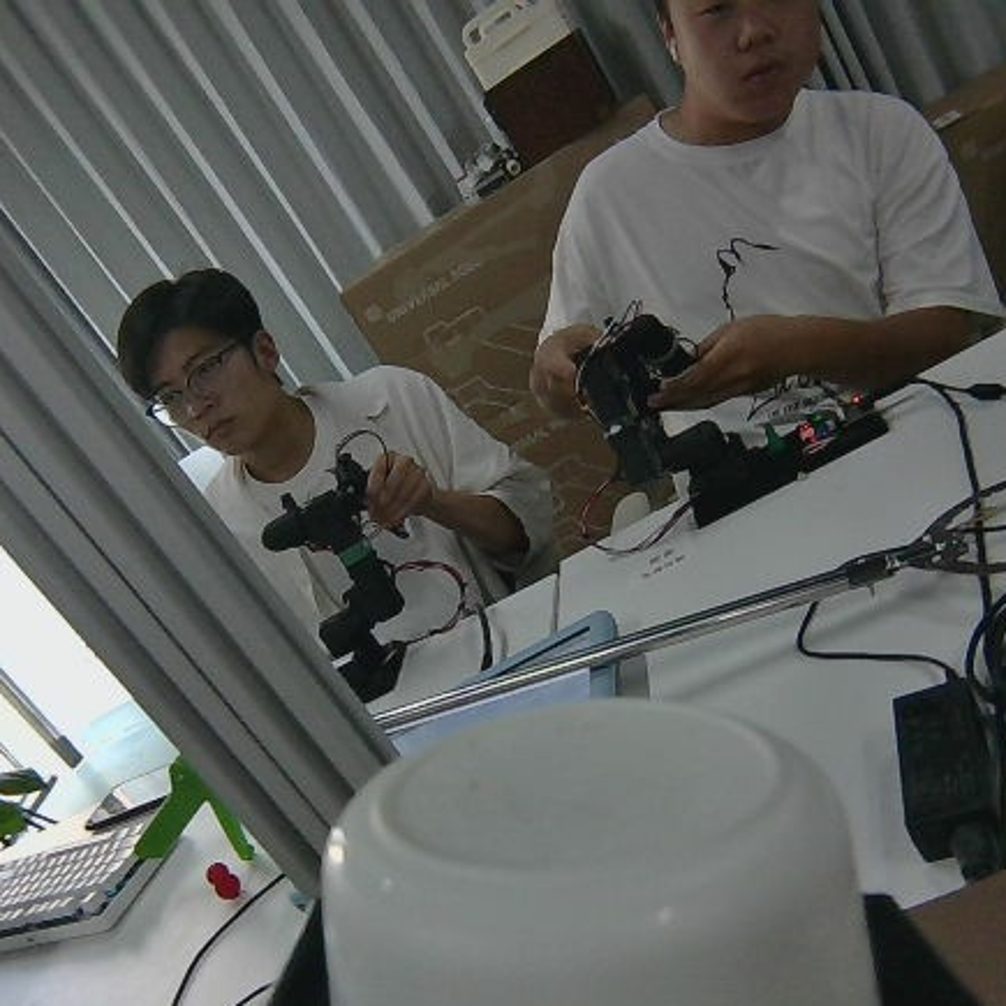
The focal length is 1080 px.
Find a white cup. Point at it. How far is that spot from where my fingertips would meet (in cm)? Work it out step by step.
Where the fingertips would meet: pixel (599, 942), depth ≈ 16.0 cm
White cup: pixel (595, 903), depth ≈ 10.0 cm
Ahead = object depth - fingertip depth = 10.0 - 16.0 = -6.0 cm
Right of the fingertips ≈ -0.5 cm
Down from the fingertips ≈ -2.5 cm
Straight-line distance = √(ahead² + right² + down²) = √((-6.0)² + (-0.5)² + (-2.5)²) = 6.5 cm
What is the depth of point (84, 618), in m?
0.387
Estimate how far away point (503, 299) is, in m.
2.771
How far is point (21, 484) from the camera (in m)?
0.365
